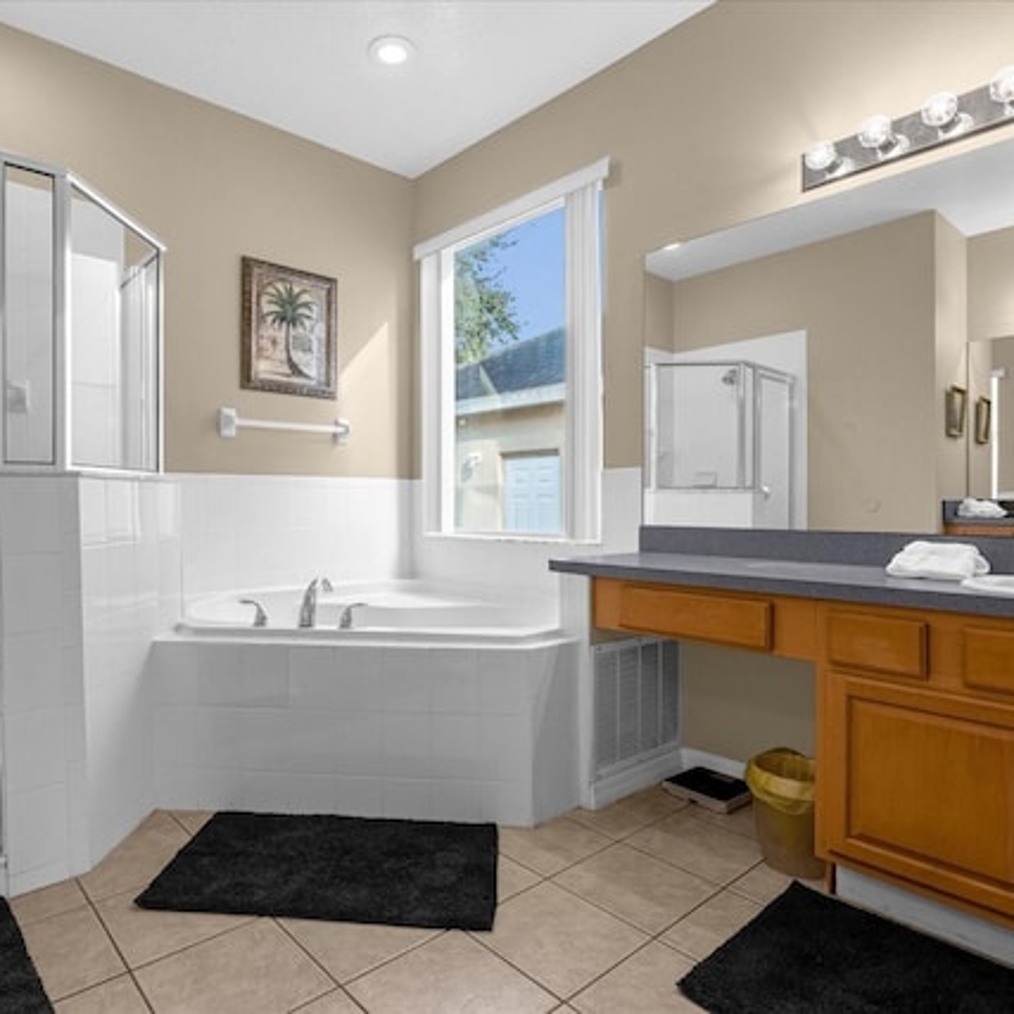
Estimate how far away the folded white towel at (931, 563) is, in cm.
170.8
